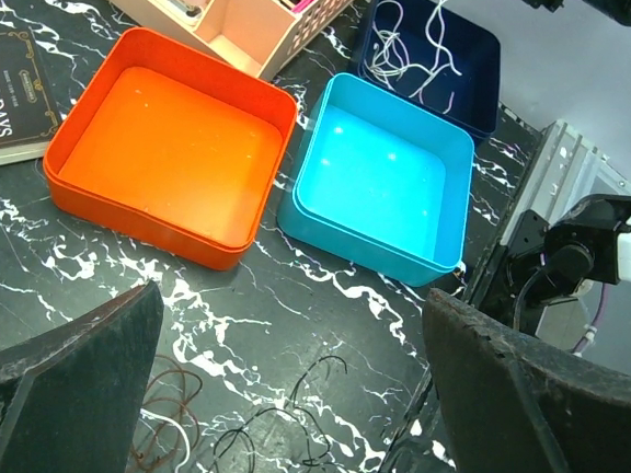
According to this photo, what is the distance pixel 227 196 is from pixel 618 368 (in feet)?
1.666

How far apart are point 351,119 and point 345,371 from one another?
29.2 cm

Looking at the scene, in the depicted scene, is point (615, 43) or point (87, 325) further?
point (615, 43)

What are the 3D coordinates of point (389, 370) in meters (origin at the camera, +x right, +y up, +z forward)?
(0.072, -0.132, 0.471)

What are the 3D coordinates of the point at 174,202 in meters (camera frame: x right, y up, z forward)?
(-0.135, 0.033, 0.450)

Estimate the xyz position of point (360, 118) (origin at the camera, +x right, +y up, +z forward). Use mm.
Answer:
(54, 141, 573)

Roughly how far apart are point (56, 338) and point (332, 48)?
58.4cm

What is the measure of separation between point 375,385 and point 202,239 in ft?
0.714

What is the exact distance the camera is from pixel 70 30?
482 mm

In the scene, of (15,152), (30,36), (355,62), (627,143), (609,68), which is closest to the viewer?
(15,152)

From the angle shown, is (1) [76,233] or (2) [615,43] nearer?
(1) [76,233]

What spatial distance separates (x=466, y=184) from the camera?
527 mm

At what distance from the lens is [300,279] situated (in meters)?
0.473

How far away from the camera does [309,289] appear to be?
0.472 meters

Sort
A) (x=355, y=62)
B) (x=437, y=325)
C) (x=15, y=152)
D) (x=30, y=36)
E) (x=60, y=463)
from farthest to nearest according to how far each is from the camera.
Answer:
(x=355, y=62), (x=30, y=36), (x=15, y=152), (x=437, y=325), (x=60, y=463)

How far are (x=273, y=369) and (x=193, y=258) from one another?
0.408 feet

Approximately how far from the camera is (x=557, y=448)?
0.242ft

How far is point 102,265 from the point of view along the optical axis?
0.408 m

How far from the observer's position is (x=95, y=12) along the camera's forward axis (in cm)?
50.1

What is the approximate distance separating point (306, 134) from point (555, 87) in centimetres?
39.3

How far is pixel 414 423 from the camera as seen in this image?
0.461 metres

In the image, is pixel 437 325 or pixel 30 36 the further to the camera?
pixel 30 36

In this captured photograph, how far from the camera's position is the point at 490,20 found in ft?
2.134
